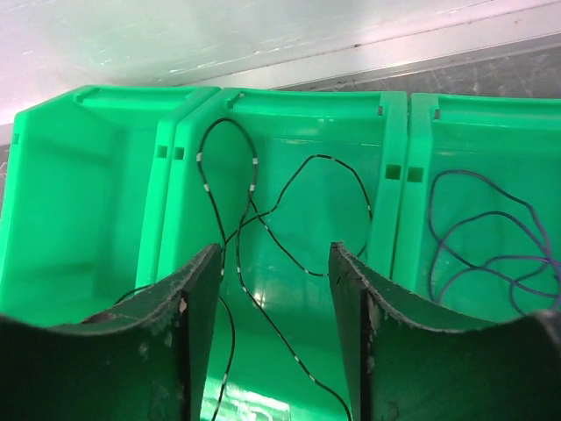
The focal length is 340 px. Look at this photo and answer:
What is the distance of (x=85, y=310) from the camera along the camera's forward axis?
0.854 feet

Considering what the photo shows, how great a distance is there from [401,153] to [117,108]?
0.20m

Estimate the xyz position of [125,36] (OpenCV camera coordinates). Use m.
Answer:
(-0.103, -0.117, 0.227)

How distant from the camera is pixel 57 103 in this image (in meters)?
0.24

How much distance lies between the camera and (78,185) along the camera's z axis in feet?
0.85

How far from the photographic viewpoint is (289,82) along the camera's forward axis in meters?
0.27

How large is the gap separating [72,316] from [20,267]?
50 millimetres

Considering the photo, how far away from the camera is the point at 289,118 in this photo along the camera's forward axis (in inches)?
8.38

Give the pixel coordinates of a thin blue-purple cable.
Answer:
(491, 254)

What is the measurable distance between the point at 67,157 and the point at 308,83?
0.618 feet

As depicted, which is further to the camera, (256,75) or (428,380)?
(256,75)

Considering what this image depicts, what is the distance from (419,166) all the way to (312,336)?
0.14 meters

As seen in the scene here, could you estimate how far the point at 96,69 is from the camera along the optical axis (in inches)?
10.38

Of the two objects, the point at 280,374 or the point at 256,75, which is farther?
the point at 256,75

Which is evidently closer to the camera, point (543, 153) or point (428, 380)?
point (428, 380)

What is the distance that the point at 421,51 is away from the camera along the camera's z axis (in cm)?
24.2

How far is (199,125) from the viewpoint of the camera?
19.1cm

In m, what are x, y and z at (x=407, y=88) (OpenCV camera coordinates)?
(0.087, -0.083, 0.231)
